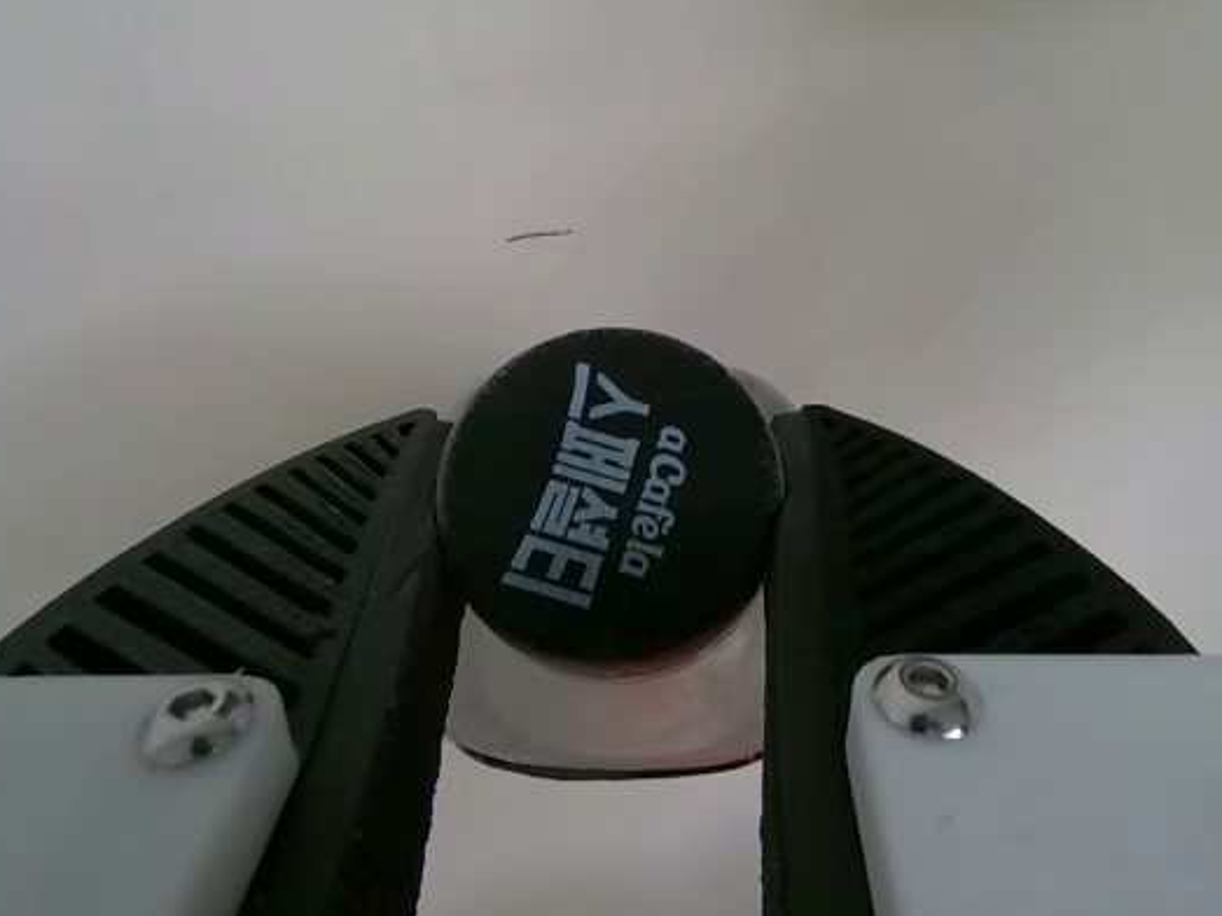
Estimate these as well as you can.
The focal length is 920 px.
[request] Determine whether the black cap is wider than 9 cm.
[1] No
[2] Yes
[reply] [1]
